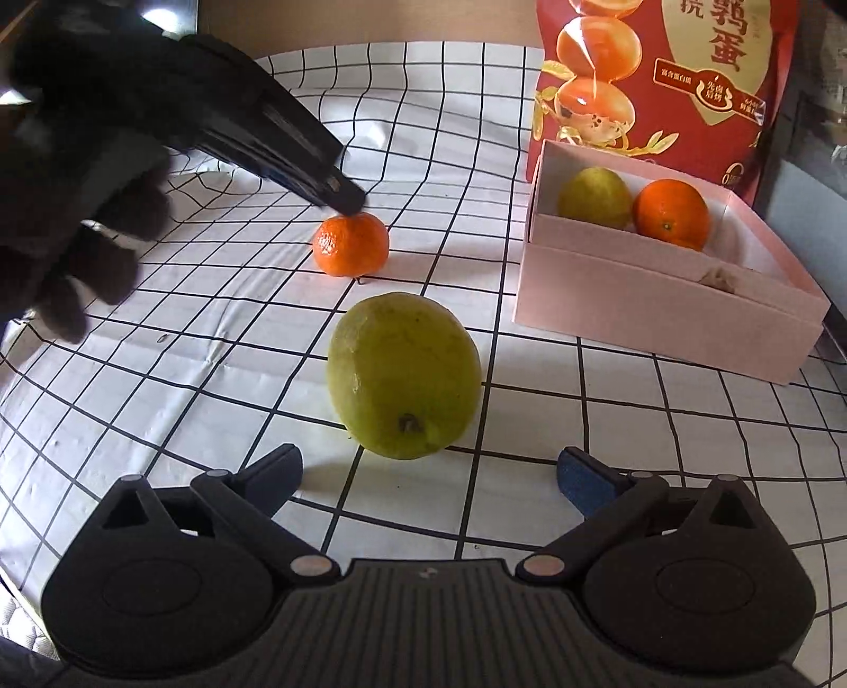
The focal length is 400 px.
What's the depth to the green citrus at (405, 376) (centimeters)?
~11.7 cm.
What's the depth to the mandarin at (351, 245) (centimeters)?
~22.5 cm.
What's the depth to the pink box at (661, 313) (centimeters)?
~18.2 cm.
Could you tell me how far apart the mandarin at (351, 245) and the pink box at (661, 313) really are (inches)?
~7.1 in.
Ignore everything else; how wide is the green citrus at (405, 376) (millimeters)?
~51 mm.
